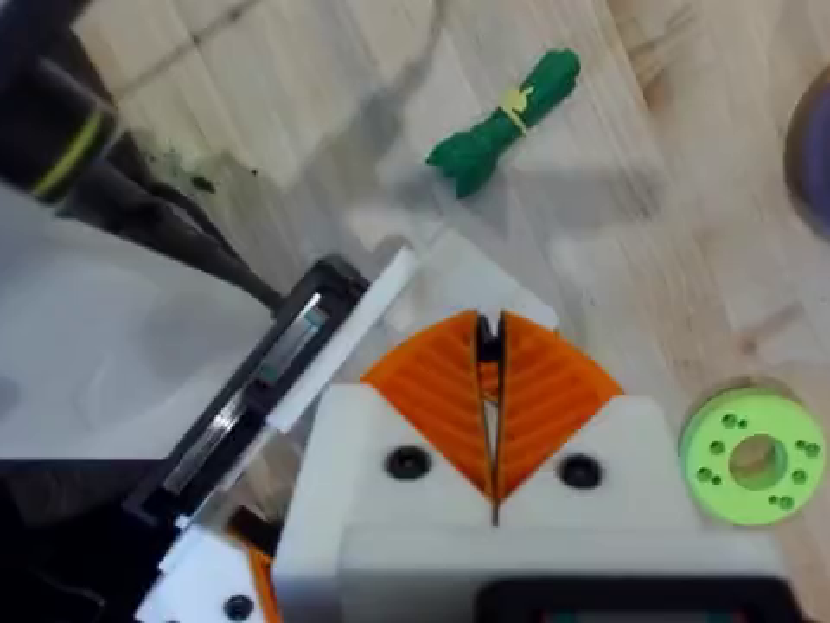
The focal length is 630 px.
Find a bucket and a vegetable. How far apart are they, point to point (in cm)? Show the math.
Bucket: pixel (825, 147), depth ~ 33.0 cm
Vegetable: pixel (505, 120), depth ~ 36.0 cm
Gap in the image plane ~ 16.7 cm
Depth gap = 36.0 - 33.0 = 3.0 cm
Total distance = sqrt(gap in the image plane**2 + depth gap**2) = sqrt(16.7**2 + 3.0**2) = 17.0 cm
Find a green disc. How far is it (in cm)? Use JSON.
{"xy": [753, 454], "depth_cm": 41.6}
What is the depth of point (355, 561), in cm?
10.1
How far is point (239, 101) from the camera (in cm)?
37.2
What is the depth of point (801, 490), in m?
0.40
